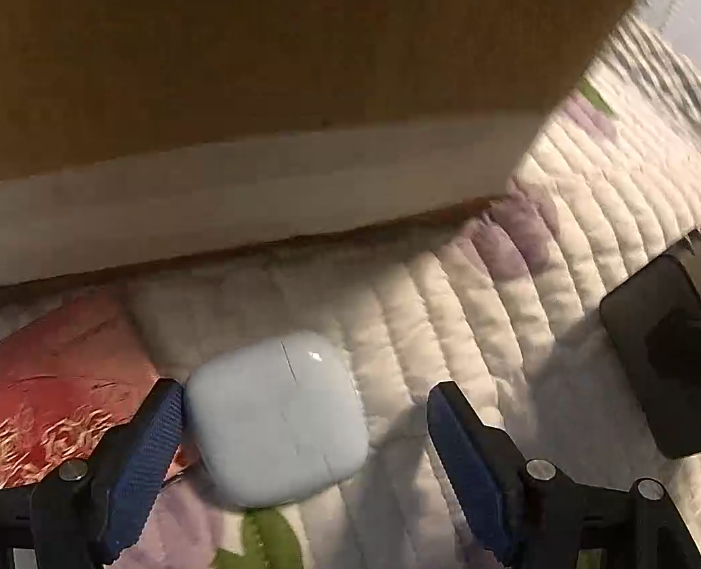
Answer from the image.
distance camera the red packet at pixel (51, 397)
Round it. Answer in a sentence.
The camera sees the red packet at pixel (51, 397) at a depth of 10 centimetres.
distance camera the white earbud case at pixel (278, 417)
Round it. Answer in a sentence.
The camera sees the white earbud case at pixel (278, 417) at a depth of 11 centimetres.
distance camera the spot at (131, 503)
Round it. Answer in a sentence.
The camera sees the spot at (131, 503) at a depth of 7 centimetres.
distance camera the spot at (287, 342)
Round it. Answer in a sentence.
The camera sees the spot at (287, 342) at a depth of 12 centimetres.
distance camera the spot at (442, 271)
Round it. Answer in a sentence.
The camera sees the spot at (442, 271) at a depth of 15 centimetres.
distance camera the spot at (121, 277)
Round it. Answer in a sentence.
The camera sees the spot at (121, 277) at a depth of 13 centimetres.
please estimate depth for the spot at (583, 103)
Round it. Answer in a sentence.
The distance from the camera to the spot at (583, 103) is 21 centimetres.
